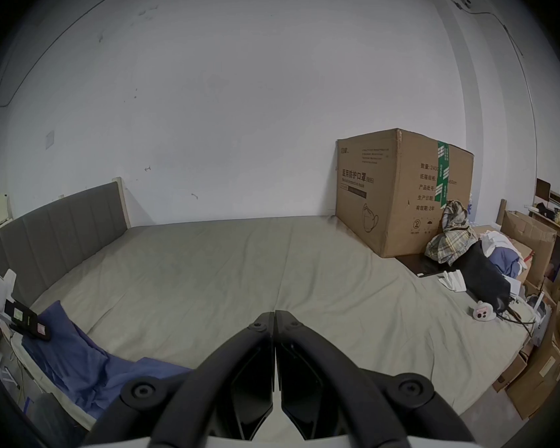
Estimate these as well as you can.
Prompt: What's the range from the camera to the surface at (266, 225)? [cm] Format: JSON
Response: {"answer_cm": 104.2}

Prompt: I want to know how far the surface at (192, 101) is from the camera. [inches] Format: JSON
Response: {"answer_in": 36.7}

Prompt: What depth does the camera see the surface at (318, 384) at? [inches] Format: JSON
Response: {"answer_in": 2.1}

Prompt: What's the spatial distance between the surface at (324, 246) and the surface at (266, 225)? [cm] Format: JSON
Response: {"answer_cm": 38.2}

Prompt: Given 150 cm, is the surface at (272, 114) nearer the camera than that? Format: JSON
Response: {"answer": true}

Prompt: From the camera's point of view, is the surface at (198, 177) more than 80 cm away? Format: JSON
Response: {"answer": true}

